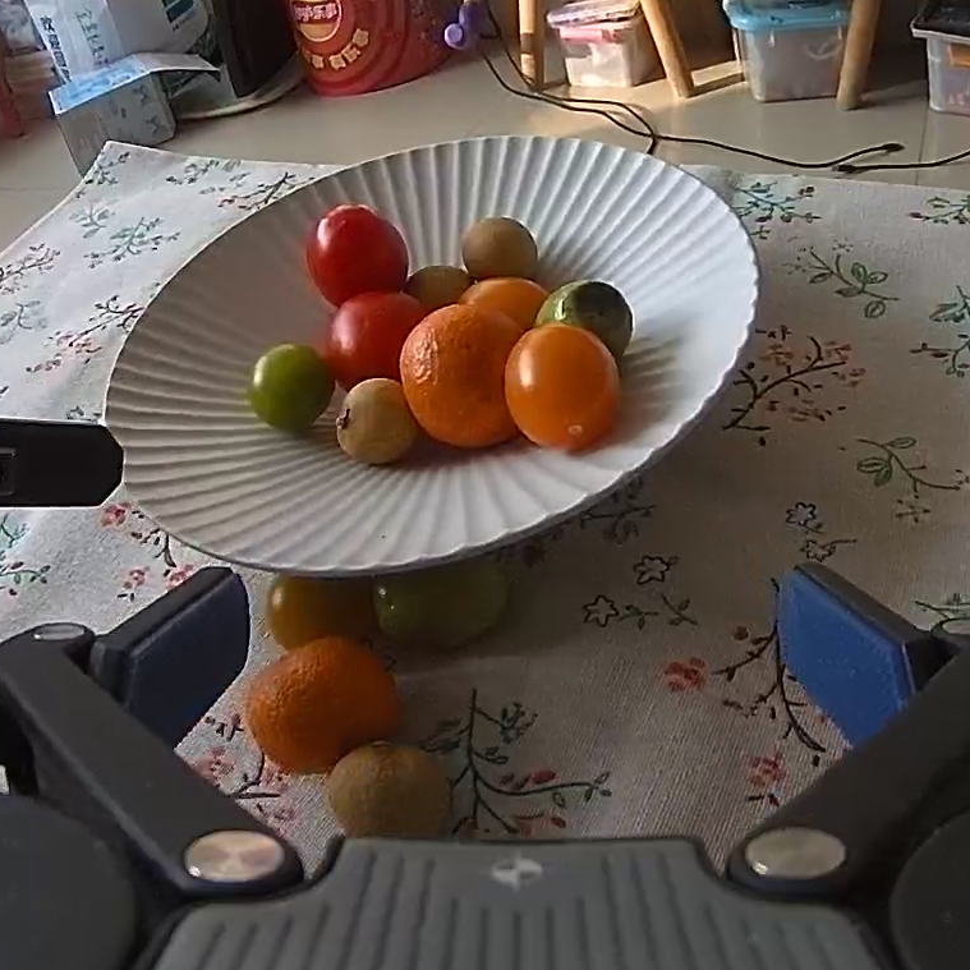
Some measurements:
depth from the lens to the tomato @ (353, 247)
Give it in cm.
31.2 cm

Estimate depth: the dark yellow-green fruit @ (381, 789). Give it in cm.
18.9 cm

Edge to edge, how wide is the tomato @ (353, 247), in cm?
3.4 cm

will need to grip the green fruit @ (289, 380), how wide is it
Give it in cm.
2.6 cm

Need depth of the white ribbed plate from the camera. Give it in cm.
26.4 cm

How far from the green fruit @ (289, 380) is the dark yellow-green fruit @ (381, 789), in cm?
13.7 cm

